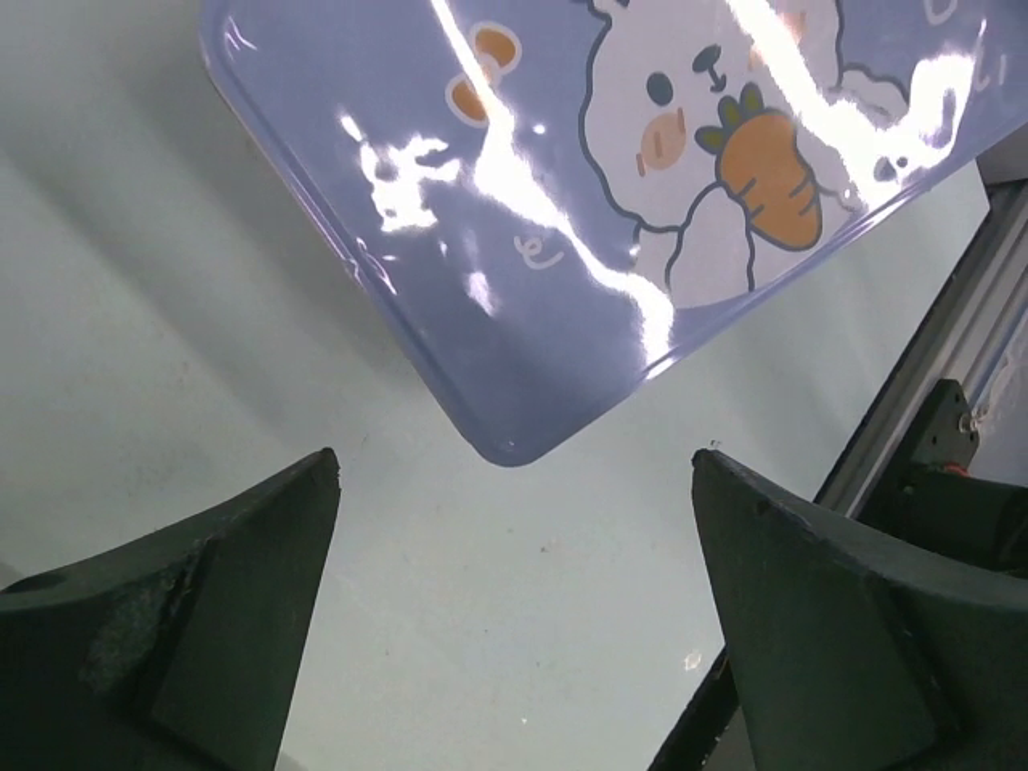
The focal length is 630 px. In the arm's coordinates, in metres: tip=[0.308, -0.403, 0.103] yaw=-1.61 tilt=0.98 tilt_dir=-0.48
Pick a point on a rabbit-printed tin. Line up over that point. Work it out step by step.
Rabbit-printed tin: pixel (562, 188)
Spot straight below the gripper: (511, 464)
Gap right in the image ≈ 0.007 m
Gap up in the image ≈ 0.063 m
Image right, in the arm's axes = (cos(yaw), sin(yaw)) = (cos(-1.61), sin(-1.61)) = (-0.039, -0.999)
Image up, in the arm's axes = (-sin(yaw), cos(yaw)) = (0.999, -0.039)
Move = gap right × image right + gap up × image up = 0.007 × (-0.039, -0.999) + 0.063 × (0.999, -0.039) = (0.063, -0.009) m
New position = tip + move = (0.308, -0.403) + (0.063, -0.009) = (0.371, -0.412) m
Length of the move = √(0.063² + (-0.009)²) = 0.064 m
Lined up before the move (within 0.02 m)? 0.064 ≥ 0.02, so no
